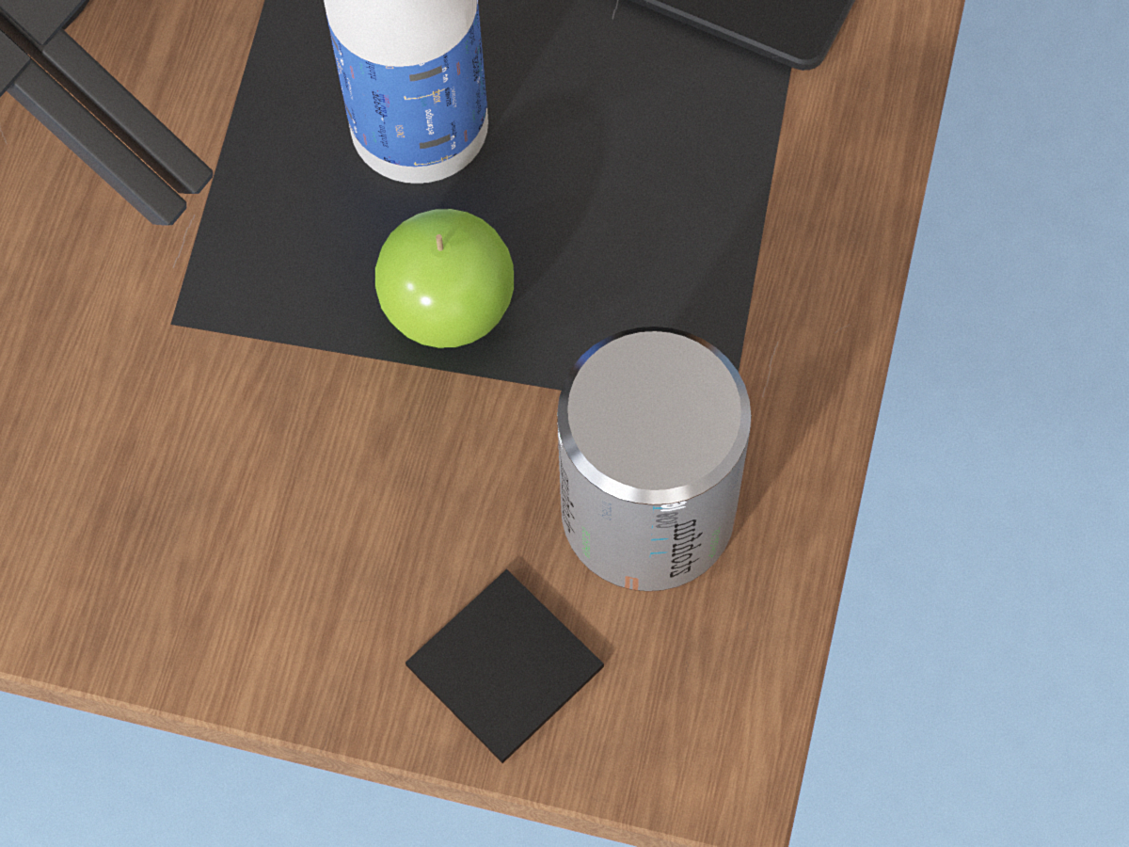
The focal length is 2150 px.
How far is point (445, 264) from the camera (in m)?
0.904
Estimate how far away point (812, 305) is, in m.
0.955
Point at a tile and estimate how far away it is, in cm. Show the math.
Position in the image: (504, 665)
Edge pixels: (454, 713), (553, 615)
Size in the image = √((553 - 454)² + (713 - 615)²) = 139 px
Real size ≈ 5.8 cm
Distance = focal length · real size / size in the image = 2150 · 5.8 / 139 = 89.7 cm
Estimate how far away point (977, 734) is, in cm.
149.4
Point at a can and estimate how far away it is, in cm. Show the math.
Position in the image: (651, 456)
Edge pixels: (559, 459), (744, 459)
Size in the image = 744 - 559 = 185 px
Real size ≈ 7.1 cm
Distance = focal length · real size / size in the image = 2150 · 7.1 / 185 = 82.5 cm
